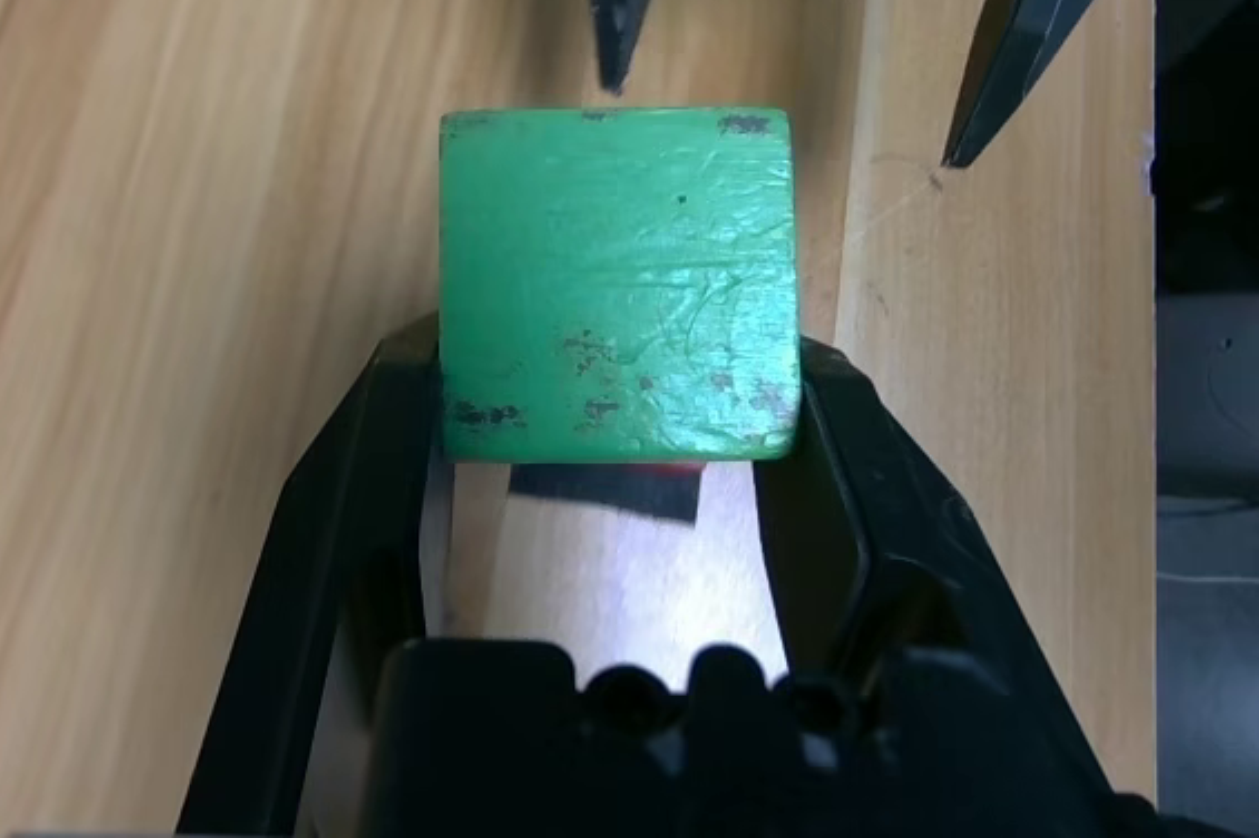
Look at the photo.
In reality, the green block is 3.8cm wide.
